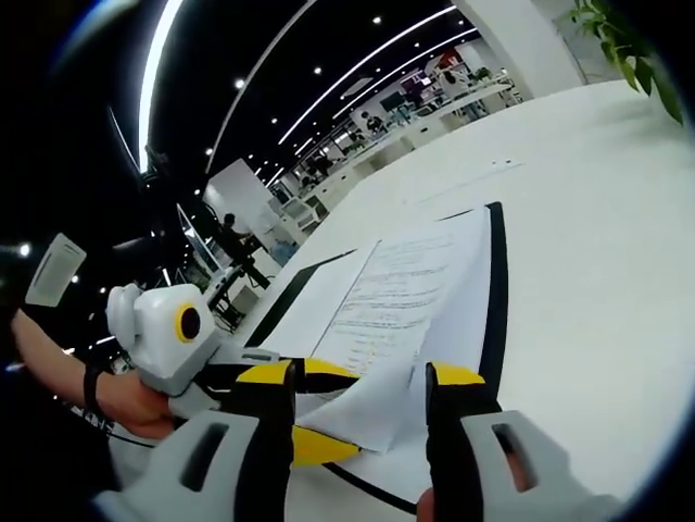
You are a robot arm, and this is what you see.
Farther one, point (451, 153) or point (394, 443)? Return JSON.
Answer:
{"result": "point (451, 153)"}
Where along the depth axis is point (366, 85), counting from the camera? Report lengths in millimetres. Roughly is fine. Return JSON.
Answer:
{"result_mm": 4590}
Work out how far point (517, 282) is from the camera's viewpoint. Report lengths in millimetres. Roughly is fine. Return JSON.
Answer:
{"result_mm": 155}
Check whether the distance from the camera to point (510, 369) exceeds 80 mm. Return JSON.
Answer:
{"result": true}
